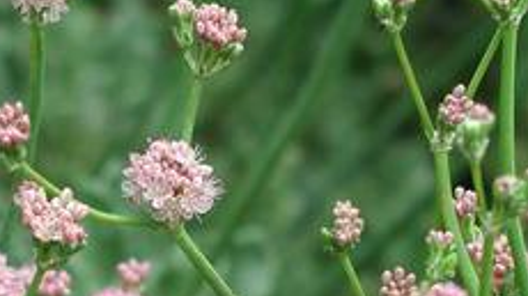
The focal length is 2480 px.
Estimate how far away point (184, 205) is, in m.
0.475
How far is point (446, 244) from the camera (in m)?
0.478
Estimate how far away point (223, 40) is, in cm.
48.6
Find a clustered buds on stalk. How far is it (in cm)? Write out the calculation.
Pixel: (207, 35)
Edges: (177, 1), (230, 63)
Size in the image = √((230 - 177)² + (63 - 1)²) = 82 px
True size ≈ 1.6 cm
Depth = focal length · true size / size in the image = 2480 · 1.6 / 82 = 48.4 cm
